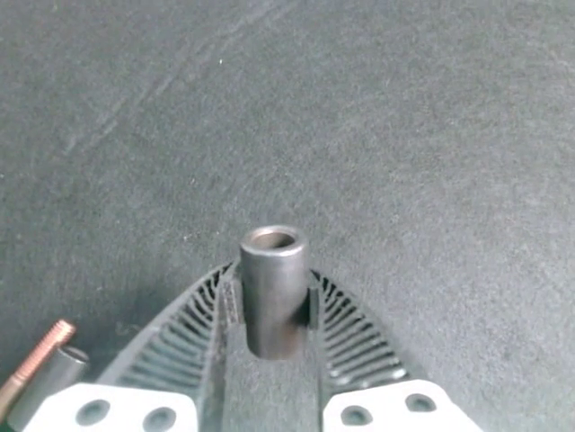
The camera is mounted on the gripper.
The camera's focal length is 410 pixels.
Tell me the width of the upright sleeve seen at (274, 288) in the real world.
1.9 cm.
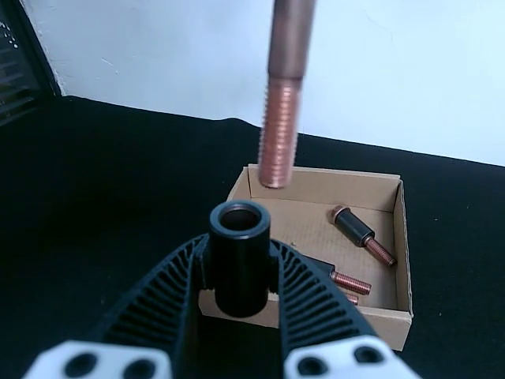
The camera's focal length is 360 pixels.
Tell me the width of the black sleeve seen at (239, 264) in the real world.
2.0 cm.
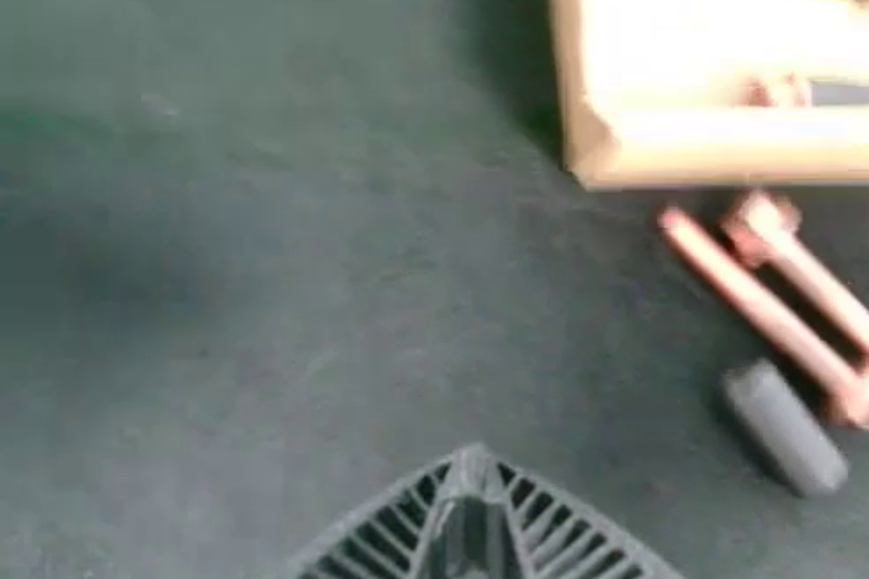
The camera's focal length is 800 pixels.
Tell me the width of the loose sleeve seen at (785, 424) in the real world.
1.8 cm.
